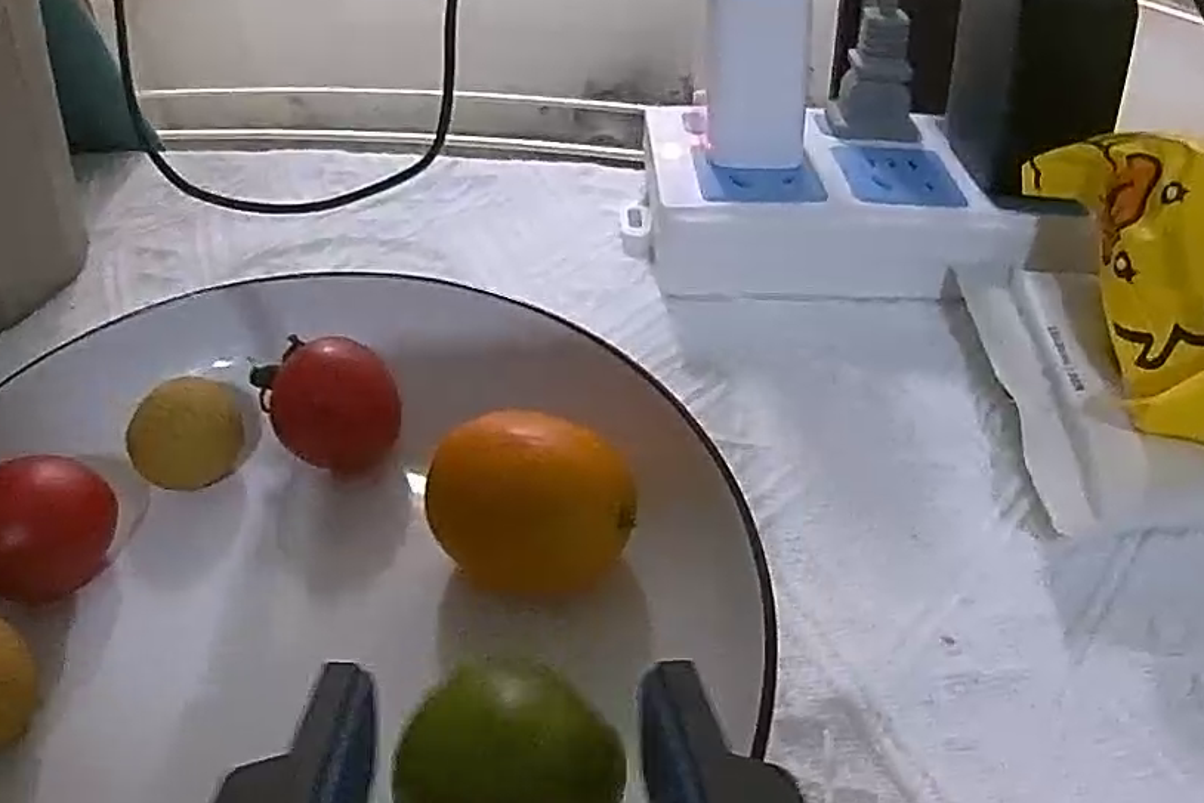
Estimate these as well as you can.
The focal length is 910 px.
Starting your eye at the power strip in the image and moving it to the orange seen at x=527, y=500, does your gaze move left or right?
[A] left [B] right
[A] left
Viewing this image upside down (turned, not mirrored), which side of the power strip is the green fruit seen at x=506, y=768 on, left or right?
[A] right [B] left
[A] right
